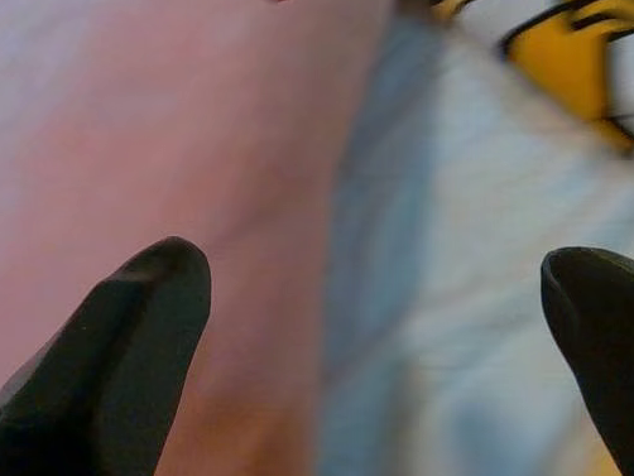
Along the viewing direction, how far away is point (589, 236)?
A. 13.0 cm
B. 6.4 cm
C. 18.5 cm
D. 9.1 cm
C
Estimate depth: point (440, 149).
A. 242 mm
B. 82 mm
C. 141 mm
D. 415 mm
A
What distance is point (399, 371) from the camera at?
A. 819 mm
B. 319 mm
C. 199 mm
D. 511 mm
C
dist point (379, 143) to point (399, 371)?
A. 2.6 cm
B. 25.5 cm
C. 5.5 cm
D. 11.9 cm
D
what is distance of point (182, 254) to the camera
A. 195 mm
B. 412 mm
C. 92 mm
C
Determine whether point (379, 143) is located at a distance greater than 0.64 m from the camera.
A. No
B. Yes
A
